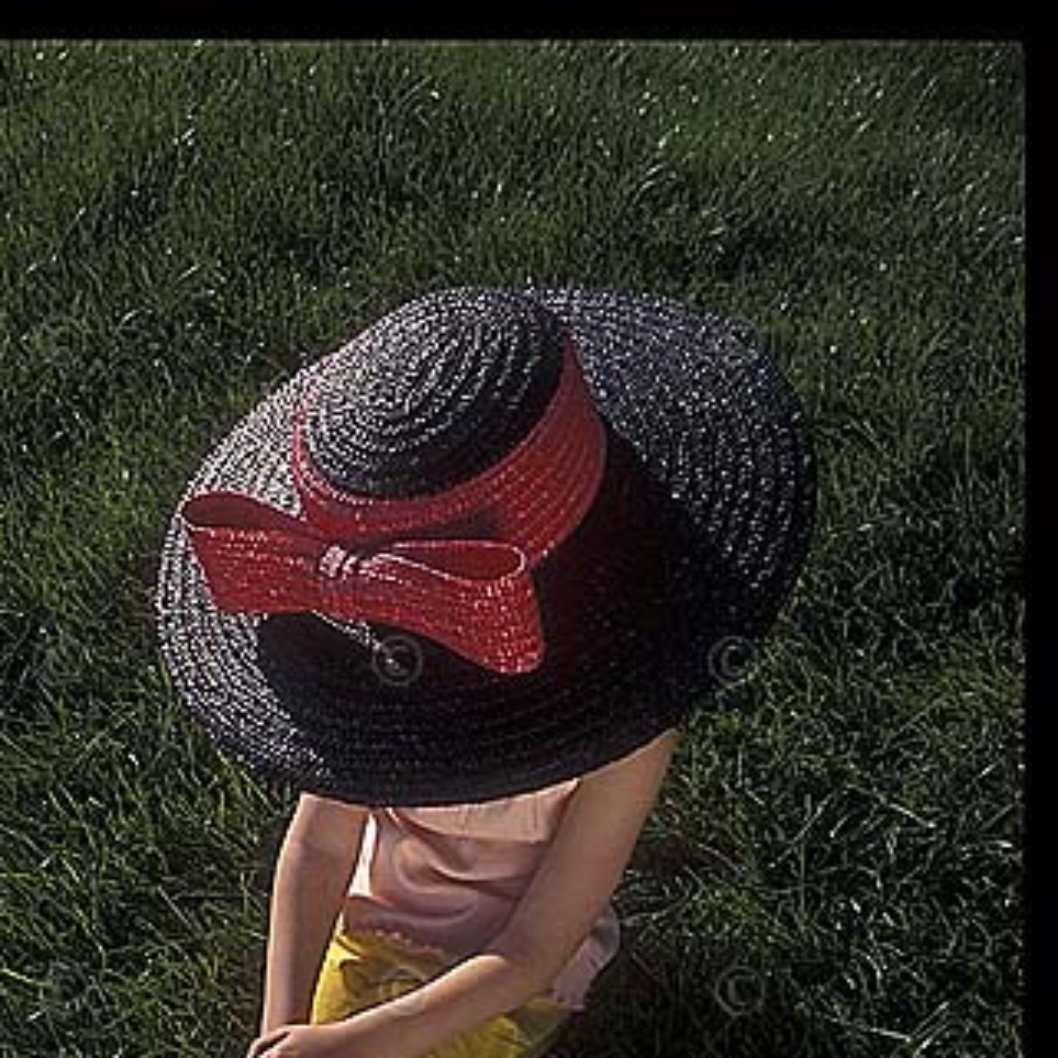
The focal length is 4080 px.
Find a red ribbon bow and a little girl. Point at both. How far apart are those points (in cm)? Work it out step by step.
Red ribbon bow: at (416, 542), depth ≈ 304.8 cm
Little girl: at (403, 924), depth ≈ 329.3 cm
Gap in the image plane ≈ 28.2 cm
Depth gap = 329.3 − 304.8 = 24.5 cm
Straight-line distance = √(gap in the image plane² + depth gap²) = √(28.2² + 24.5²) = 37.4 cm
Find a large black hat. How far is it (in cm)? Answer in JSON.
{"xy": [486, 545], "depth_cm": 304.4}
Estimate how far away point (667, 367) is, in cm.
331.7
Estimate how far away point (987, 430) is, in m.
3.776
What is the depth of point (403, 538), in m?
3.051
